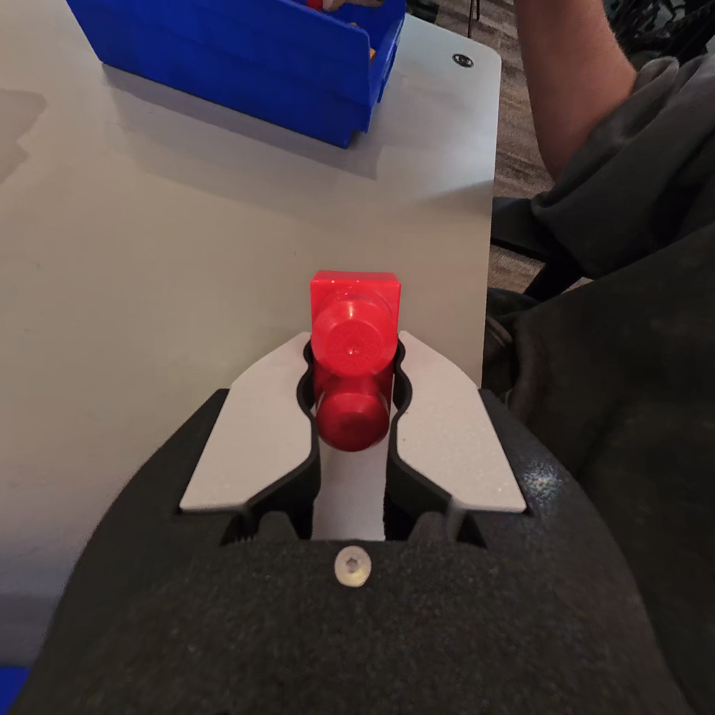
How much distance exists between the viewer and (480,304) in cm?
28.9

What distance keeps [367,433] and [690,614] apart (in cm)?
22.9

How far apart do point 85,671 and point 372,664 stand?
0.04 m

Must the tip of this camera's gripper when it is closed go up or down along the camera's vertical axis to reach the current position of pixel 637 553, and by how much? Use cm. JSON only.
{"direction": "down", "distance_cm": 14.0}

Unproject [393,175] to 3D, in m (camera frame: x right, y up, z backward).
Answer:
(0.039, 0.202, -0.333)

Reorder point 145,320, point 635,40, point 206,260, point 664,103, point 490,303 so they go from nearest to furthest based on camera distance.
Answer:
point 145,320 < point 206,260 < point 664,103 < point 490,303 < point 635,40

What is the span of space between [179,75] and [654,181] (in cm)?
46.5

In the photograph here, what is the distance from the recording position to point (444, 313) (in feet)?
0.91

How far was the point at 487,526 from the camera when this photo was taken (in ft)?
0.19

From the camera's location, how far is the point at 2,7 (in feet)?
1.01

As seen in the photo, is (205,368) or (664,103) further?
(664,103)

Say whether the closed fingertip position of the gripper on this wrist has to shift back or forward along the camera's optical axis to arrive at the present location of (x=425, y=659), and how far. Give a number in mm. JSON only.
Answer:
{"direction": "back", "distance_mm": 103}

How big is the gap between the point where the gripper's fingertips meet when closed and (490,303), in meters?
0.34

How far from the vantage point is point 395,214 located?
1.022 ft

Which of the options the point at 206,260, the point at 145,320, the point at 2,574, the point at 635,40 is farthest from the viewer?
the point at 635,40

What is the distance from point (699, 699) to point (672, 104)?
419 millimetres

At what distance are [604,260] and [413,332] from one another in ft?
0.83

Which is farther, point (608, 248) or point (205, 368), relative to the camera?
point (608, 248)

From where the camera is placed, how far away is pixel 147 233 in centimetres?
24.7

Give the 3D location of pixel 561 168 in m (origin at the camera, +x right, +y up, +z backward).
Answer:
(0.228, 0.211, -0.335)

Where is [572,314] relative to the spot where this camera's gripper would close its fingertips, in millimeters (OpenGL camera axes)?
(221, 34, -163)

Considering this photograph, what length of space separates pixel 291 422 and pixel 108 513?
41mm

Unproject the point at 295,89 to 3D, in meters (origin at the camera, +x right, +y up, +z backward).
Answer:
(-0.059, 0.255, -0.285)

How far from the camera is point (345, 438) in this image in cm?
10.2

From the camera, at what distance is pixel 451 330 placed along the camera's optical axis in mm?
271

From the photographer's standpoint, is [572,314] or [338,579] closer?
[338,579]

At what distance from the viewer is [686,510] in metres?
0.19
